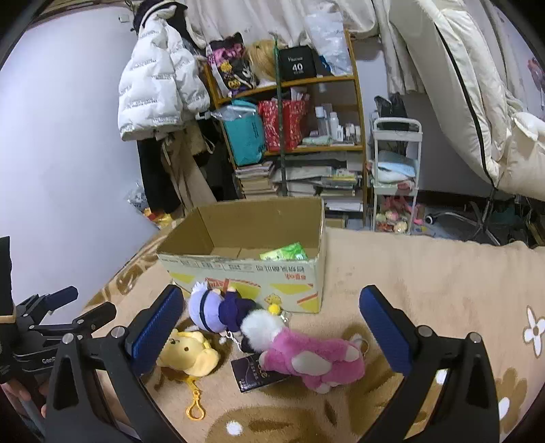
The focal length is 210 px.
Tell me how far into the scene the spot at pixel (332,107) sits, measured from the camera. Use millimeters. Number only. 938
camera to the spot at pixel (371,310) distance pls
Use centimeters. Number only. 8.9
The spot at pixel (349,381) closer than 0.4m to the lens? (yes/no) yes
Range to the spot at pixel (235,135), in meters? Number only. 0.926
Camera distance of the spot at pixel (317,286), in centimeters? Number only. 24.7
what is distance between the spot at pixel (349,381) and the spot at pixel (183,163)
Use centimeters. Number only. 116.0
